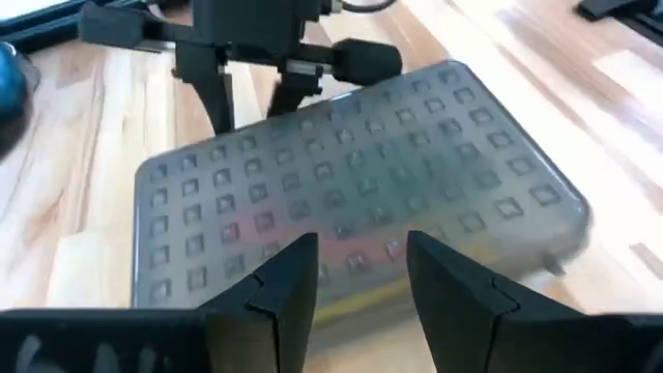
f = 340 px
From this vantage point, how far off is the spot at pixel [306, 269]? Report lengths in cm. Looks like 8.2 cm.
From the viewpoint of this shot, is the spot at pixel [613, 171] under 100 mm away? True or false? false
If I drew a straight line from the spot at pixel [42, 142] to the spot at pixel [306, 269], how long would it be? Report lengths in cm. They're about 37.6 cm apart.
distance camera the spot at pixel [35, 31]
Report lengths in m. 0.419 m, roughly.
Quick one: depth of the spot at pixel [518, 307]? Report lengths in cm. The camera is 5.9 cm from the spot at pixel [518, 307].
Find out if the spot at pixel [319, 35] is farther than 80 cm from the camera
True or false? false
